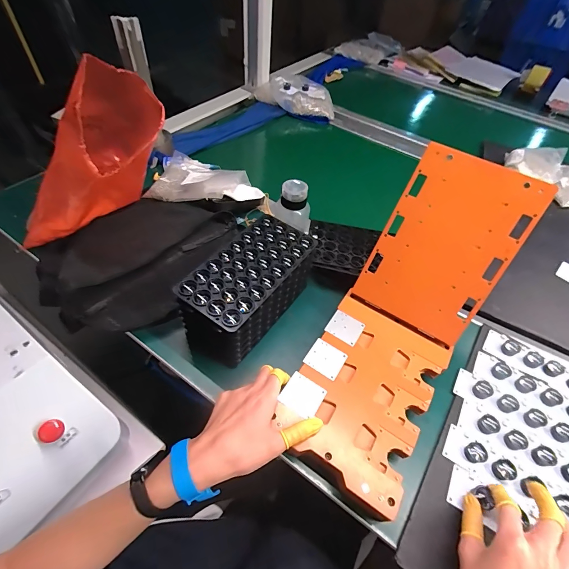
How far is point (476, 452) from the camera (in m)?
0.378
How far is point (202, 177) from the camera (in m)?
0.634
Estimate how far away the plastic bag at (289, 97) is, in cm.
96.5
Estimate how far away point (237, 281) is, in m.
0.416
